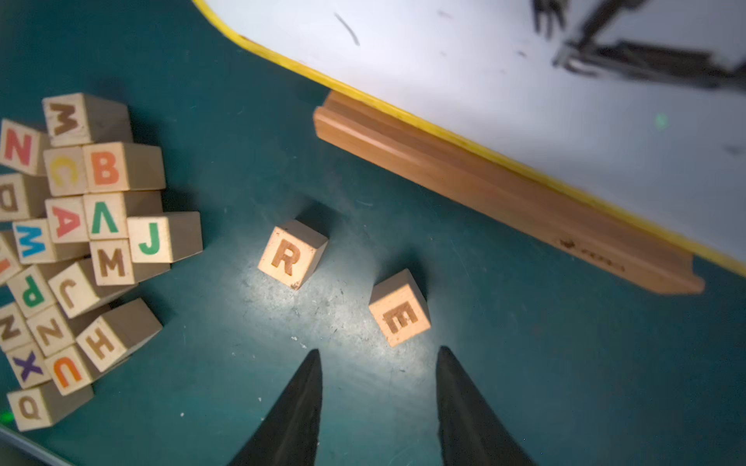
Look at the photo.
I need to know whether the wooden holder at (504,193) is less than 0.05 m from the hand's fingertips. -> No.
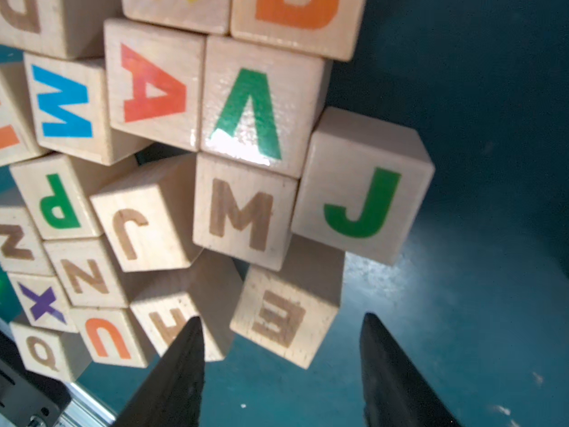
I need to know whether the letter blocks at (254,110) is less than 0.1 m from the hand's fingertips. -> Yes.
